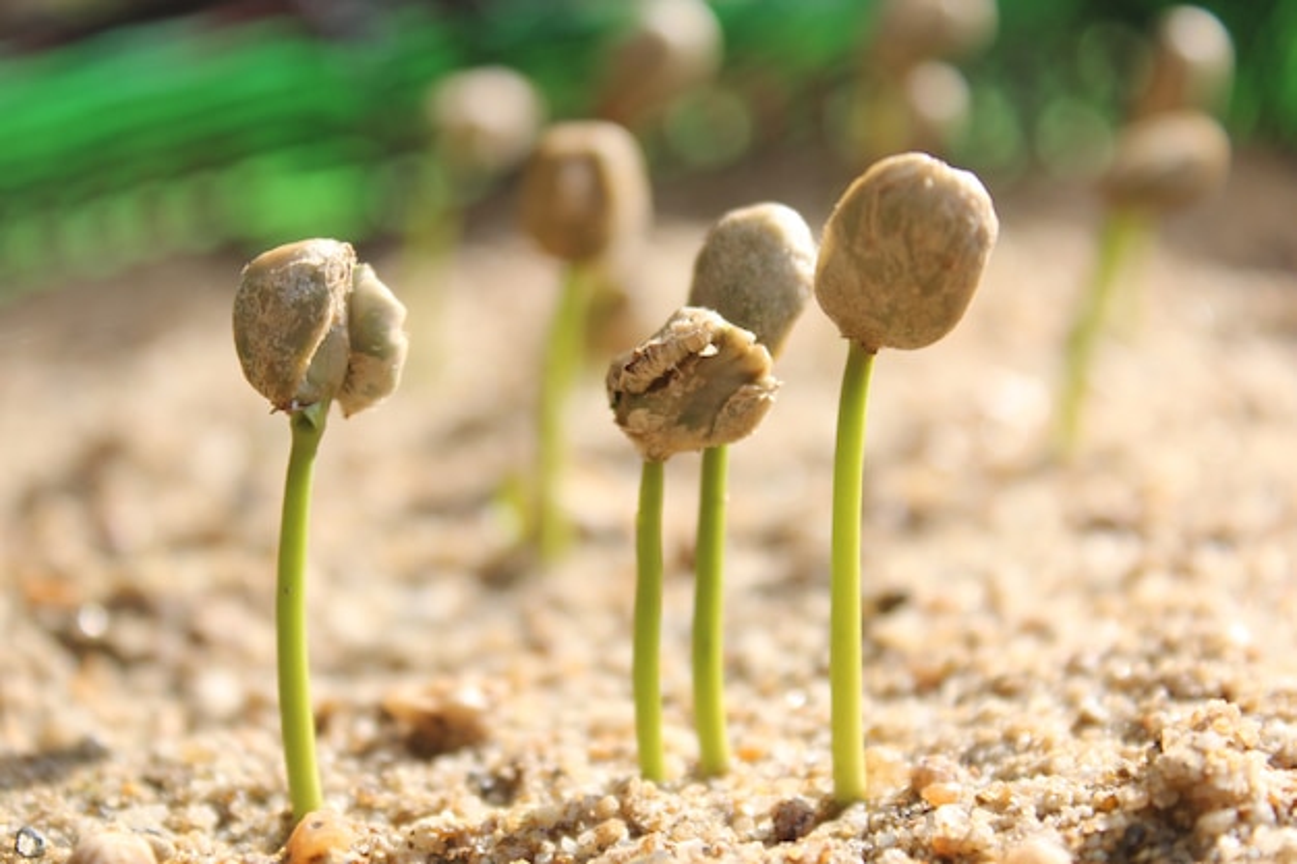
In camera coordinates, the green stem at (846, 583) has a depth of 15.4 centimetres.
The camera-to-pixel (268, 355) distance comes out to 14.8 centimetres.
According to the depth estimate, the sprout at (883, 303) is 14.4 centimetres from the camera.
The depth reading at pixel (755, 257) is 15.5 centimetres.
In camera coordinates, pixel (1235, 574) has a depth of 19.5 centimetres.
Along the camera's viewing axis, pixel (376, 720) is 18.7 centimetres out.
